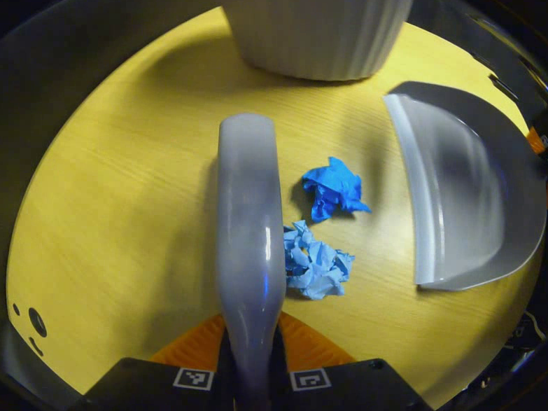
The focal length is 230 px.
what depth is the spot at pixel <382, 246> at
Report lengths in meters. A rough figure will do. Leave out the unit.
0.16
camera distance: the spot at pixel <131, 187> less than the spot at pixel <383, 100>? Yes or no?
yes
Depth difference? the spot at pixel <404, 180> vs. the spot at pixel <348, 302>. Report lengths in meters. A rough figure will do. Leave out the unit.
0.03
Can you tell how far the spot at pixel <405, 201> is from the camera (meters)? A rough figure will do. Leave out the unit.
0.17
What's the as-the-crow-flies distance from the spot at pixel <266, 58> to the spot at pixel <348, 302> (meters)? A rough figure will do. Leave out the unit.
0.26
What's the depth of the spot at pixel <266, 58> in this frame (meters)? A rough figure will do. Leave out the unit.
0.18
